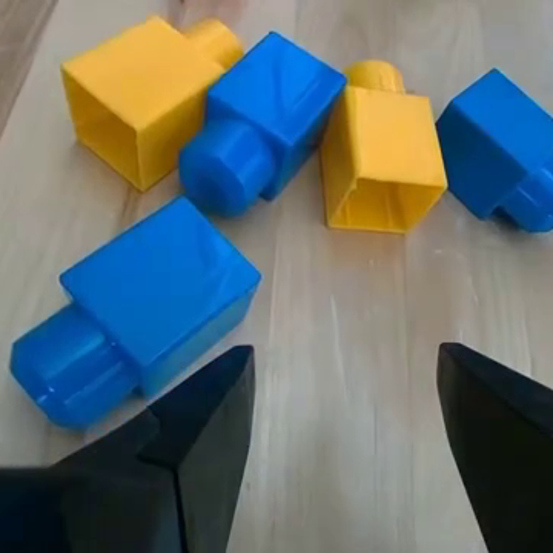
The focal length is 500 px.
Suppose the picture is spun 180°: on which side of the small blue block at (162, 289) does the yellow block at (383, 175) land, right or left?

Left.

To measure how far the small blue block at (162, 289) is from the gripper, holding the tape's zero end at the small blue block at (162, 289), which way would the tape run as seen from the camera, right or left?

Right.

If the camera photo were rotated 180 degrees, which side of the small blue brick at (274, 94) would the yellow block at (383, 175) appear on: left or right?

Left.

